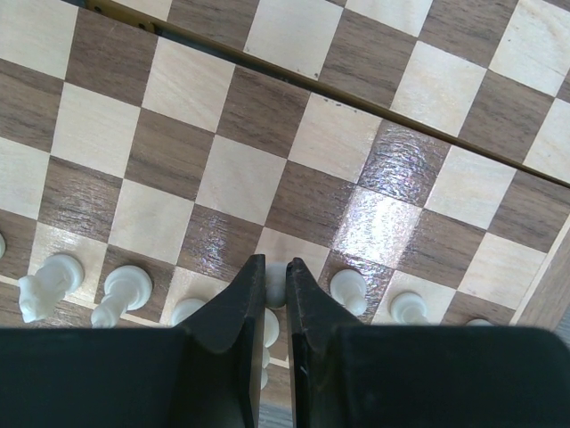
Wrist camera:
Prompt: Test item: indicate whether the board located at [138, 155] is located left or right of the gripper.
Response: left

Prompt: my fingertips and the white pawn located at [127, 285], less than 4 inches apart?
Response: yes

